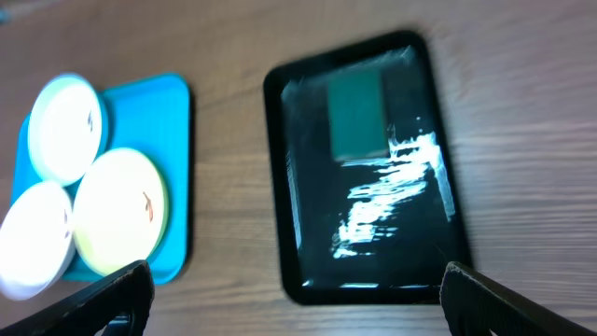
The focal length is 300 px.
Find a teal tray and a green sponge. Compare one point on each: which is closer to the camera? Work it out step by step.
Teal tray: pixel (147, 103), depth ≈ 48.3 cm
Green sponge: pixel (355, 97), depth ≈ 32.6 cm
Depths: 32.6 < 48.3
Closer to the camera: green sponge
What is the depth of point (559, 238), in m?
0.272
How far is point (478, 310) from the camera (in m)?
0.077
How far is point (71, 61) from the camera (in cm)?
58.1
